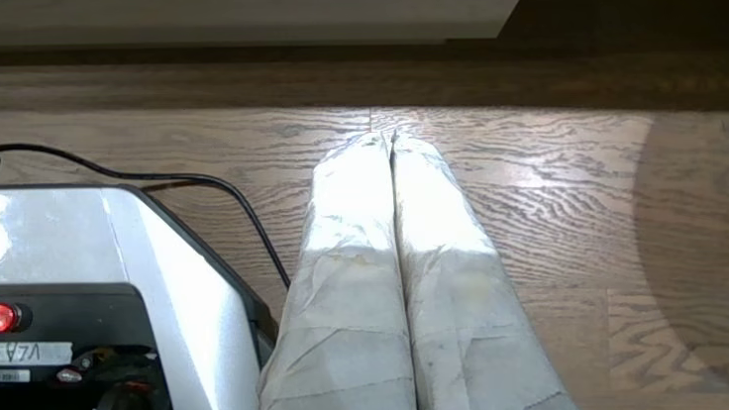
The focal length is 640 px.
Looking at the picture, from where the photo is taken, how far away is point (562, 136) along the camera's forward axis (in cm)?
84.4

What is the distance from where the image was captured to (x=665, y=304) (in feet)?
2.71

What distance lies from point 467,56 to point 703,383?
514 mm

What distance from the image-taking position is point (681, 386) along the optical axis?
0.82 meters

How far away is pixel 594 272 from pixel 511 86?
0.26 m

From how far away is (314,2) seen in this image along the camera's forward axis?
2.310 ft

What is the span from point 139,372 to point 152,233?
0.437ft

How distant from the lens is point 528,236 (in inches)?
32.64

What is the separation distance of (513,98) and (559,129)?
0.07m

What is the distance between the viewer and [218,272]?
59.6 cm

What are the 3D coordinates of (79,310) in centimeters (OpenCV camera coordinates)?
(-26.1, 9.7, 57.1)

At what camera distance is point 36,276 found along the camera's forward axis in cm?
57.1

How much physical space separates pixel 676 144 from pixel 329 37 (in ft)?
1.55

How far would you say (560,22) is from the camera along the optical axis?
861 mm

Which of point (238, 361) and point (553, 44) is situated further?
point (553, 44)

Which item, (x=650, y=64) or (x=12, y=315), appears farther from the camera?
(x=650, y=64)

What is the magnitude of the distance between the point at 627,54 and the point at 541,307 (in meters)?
0.35

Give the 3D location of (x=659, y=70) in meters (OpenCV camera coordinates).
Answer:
(0.389, -0.178, 0.855)

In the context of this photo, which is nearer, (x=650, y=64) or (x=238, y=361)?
(x=238, y=361)

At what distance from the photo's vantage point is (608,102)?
2.786 feet

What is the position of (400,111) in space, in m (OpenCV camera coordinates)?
(0.047, -0.124, 0.847)
